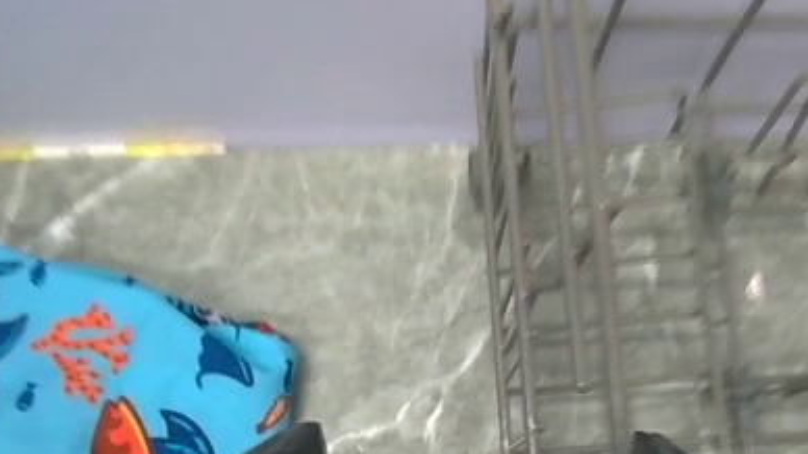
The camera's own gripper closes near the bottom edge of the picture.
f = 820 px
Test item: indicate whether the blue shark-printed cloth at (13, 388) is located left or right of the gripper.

left

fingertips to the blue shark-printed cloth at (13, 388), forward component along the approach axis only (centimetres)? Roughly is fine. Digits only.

13

